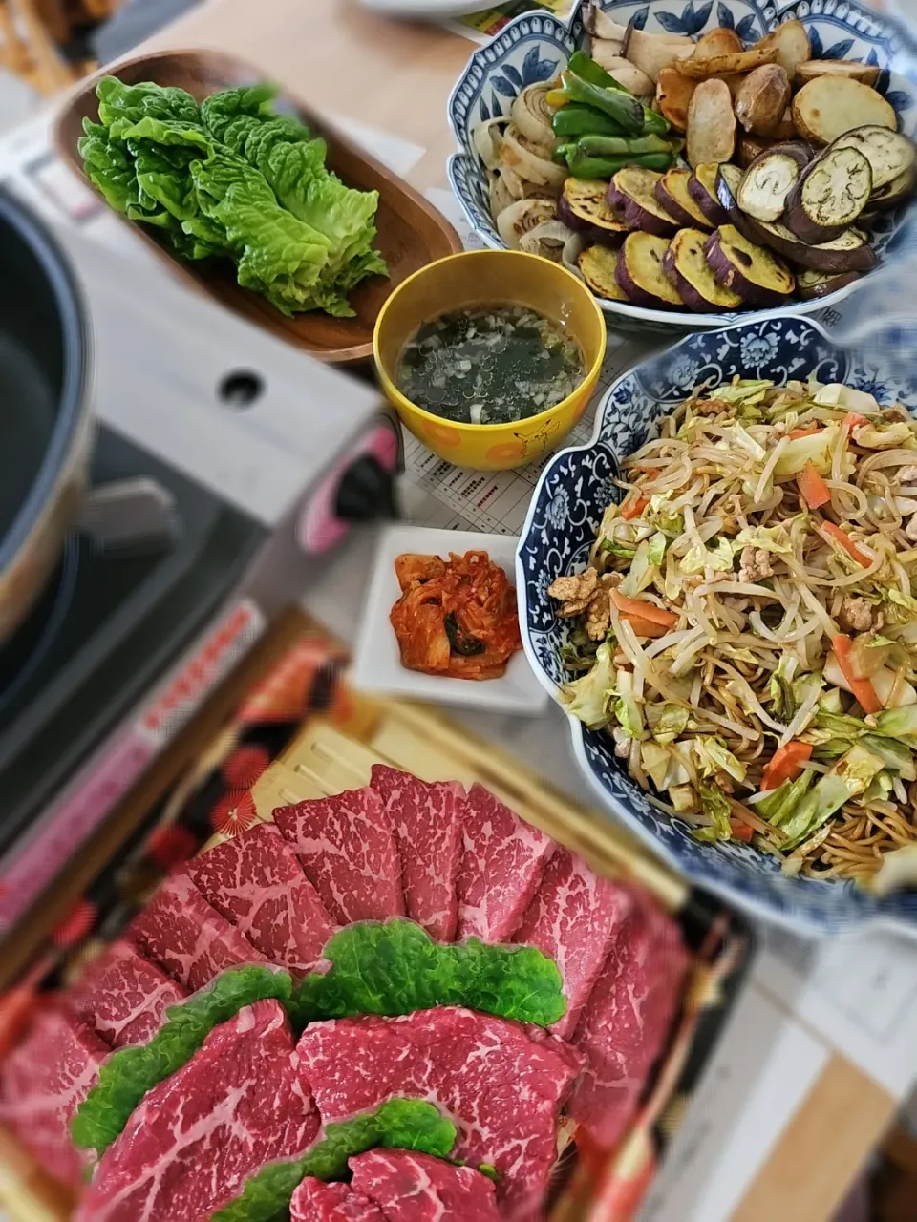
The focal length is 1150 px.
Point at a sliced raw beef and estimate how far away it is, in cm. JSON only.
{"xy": [628, 1021], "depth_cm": 49.0}
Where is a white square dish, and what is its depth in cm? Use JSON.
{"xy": [385, 642], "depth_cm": 49.9}
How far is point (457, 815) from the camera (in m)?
0.538
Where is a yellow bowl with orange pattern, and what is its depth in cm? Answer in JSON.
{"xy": [476, 292], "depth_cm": 60.8}
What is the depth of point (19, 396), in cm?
37.1
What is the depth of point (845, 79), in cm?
69.2
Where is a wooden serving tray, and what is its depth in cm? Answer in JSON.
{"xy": [348, 160], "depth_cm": 67.0}
